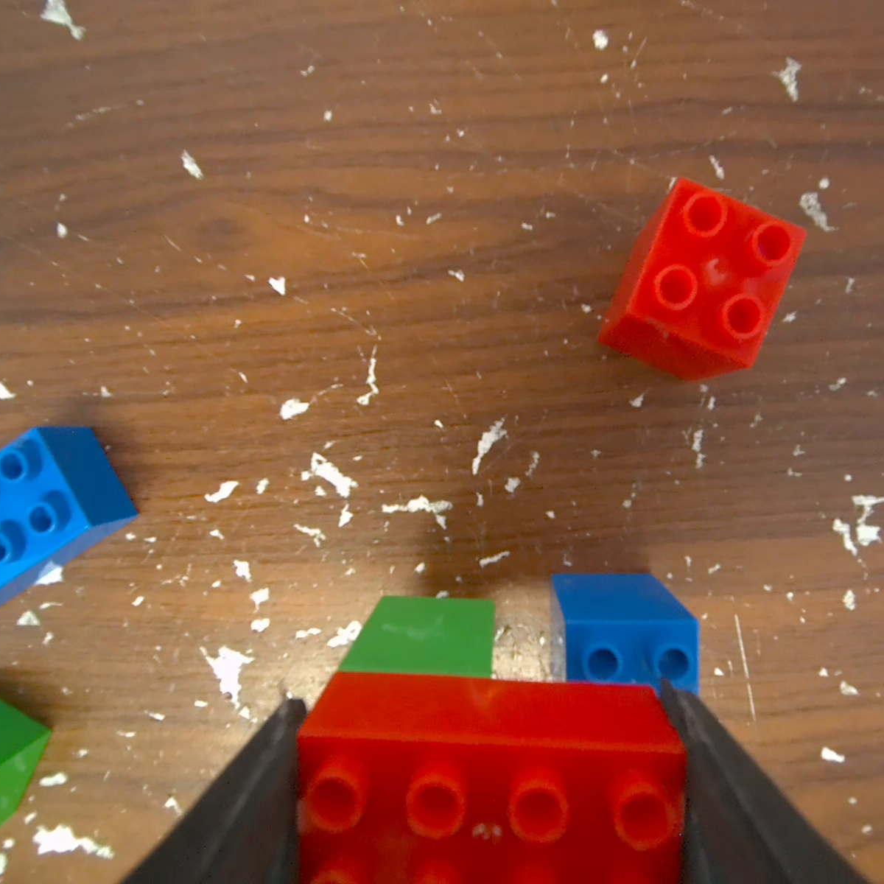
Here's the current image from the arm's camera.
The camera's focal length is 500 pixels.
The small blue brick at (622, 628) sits 5 inches from the camera.
